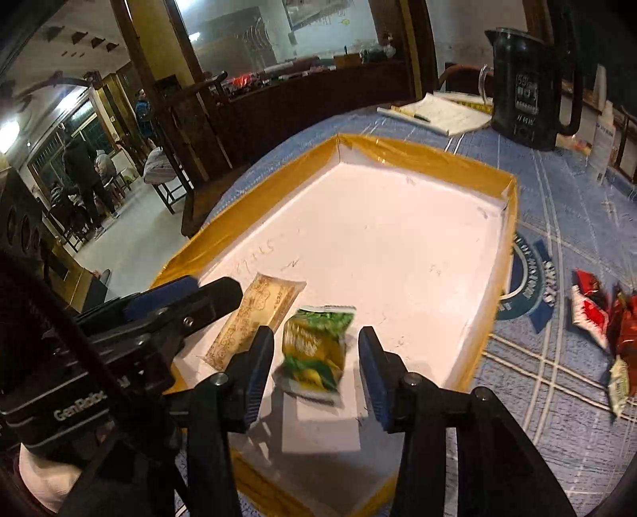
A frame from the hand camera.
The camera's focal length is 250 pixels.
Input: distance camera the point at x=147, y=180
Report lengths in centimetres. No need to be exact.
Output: approximately 155 cm
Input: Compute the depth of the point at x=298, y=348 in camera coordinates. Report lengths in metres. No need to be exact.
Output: approximately 0.10 m
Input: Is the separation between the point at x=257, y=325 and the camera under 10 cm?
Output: no
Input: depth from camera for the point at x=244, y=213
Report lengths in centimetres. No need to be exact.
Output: approximately 23 cm
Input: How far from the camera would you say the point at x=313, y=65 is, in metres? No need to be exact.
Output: approximately 2.34 m
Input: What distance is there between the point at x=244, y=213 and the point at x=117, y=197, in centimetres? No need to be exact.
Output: approximately 454 cm
